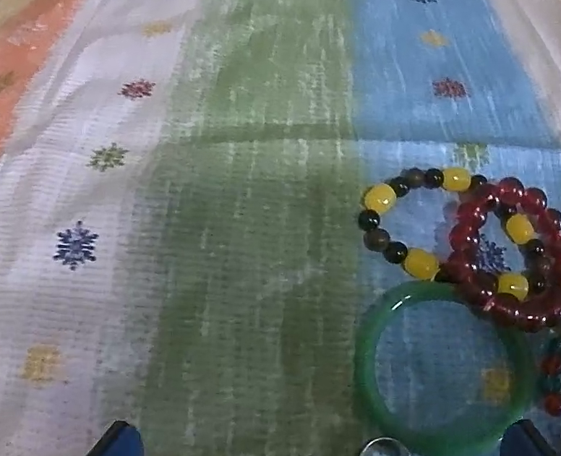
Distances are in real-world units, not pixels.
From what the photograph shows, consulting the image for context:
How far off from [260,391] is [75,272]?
100 millimetres

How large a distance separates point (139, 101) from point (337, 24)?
0.140 meters

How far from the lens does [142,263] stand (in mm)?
189

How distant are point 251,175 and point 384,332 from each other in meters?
0.097

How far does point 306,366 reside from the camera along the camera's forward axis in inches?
6.40

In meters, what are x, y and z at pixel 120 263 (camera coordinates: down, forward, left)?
(0.014, 0.190, 0.072)

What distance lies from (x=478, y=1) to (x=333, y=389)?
0.325 m

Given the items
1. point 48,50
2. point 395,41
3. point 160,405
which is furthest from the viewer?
point 48,50

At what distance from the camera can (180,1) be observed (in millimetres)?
310

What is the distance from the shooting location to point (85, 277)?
0.186 metres

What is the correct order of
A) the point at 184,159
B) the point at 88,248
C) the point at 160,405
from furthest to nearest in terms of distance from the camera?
the point at 184,159 → the point at 88,248 → the point at 160,405

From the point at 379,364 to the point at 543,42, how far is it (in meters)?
0.282

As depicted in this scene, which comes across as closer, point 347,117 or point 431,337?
point 431,337

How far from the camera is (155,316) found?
17.5 centimetres

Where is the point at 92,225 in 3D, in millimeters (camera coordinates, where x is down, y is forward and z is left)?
(-4, 202, 91)

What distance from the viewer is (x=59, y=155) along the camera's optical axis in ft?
0.753

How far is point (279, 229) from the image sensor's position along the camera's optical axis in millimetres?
197

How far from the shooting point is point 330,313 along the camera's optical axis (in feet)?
0.574

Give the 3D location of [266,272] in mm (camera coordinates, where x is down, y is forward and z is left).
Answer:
(18, 186, 6)

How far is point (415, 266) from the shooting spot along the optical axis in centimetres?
18.1

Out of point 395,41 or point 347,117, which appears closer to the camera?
point 347,117

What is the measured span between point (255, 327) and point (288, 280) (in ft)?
0.081

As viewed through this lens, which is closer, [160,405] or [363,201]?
[160,405]
